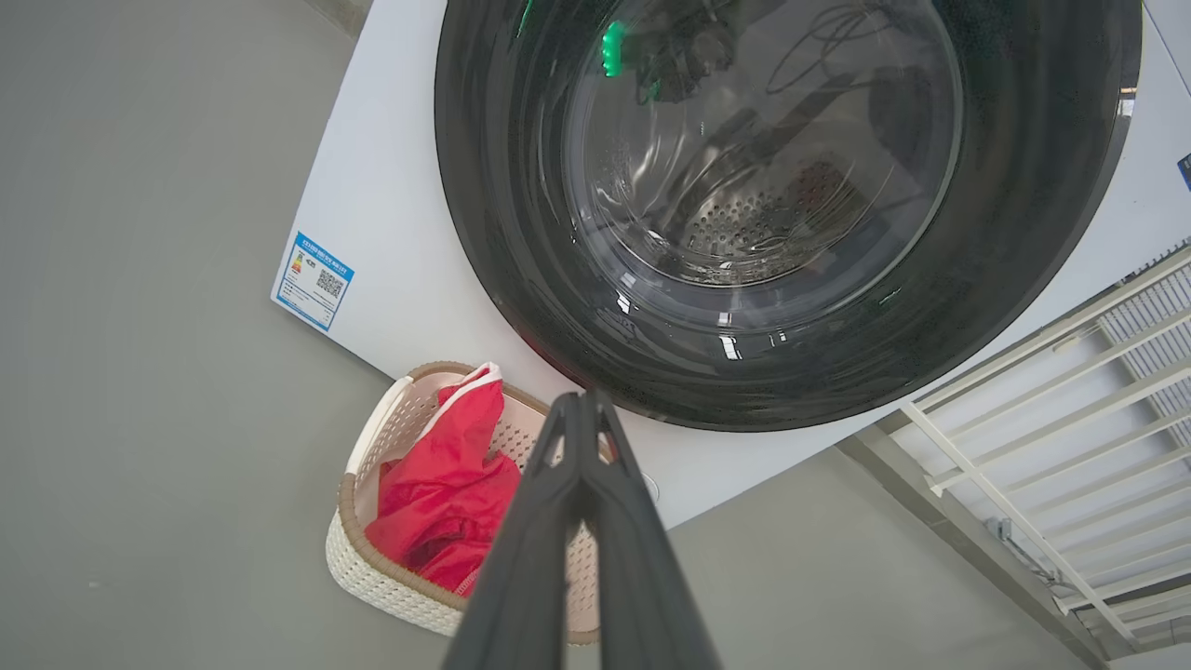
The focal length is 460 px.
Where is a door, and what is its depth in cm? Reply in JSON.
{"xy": [501, 185], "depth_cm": 34.3}
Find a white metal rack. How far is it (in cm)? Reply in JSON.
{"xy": [1098, 372], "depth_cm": 102.5}
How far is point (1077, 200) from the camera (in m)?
0.279
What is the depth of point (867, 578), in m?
0.952
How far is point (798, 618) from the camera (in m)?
0.735
